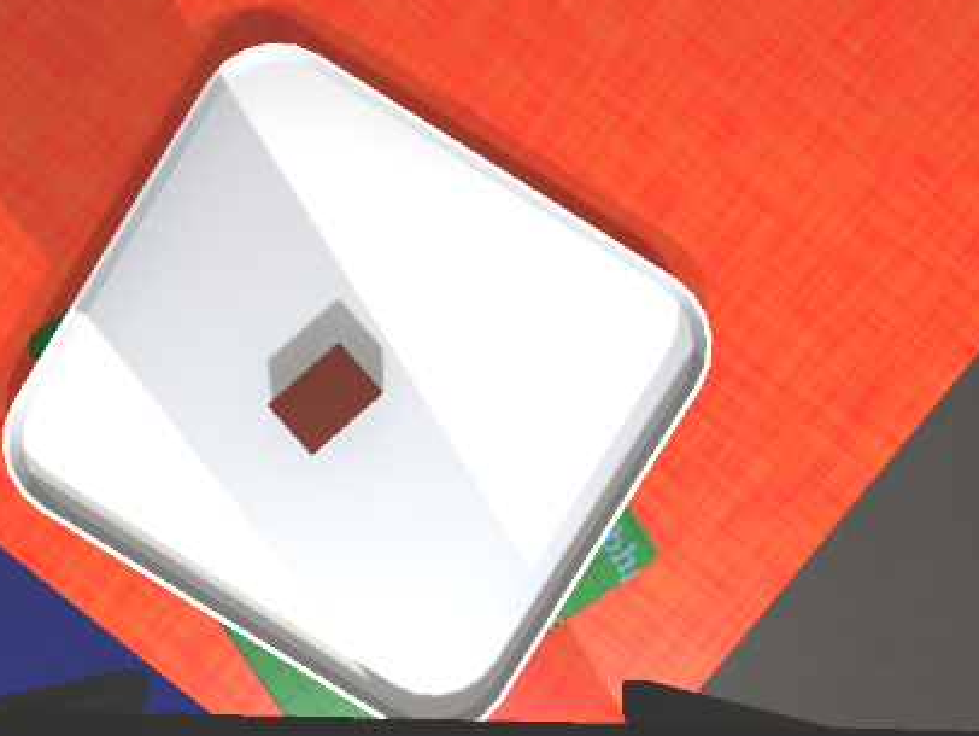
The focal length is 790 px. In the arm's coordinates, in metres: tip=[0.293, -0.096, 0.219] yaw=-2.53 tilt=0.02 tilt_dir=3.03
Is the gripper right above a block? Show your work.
Block: pixel (324, 399)
Where the gripper would land: (378, 477)
Error right in the picture ≈ -0.029 m
Error up in the picture ≈ 0.044 m
Picture right, in the arm's axes = (cos(yaw), sin(yaw)) = (cos(-2.53), sin(-2.53)) = (-0.819, -0.574)
Picture up, in the arm's axes = (-sin(yaw), cos(yaw)) = (0.574, -0.819)
Move = error right × picture right + error up × picture up = -0.029 × (-0.819, -0.574) + 0.044 × (0.574, -0.819) = (0.049, -0.019) m
Target = tip + move = (0.293, -0.096) + (0.049, -0.019) = (0.342, -0.115) m
Distance to move = √(0.049² + (-0.019)²) = 0.053 m
Lined up (within 0.02 m)? 0.053 ≥ 0.02, so no
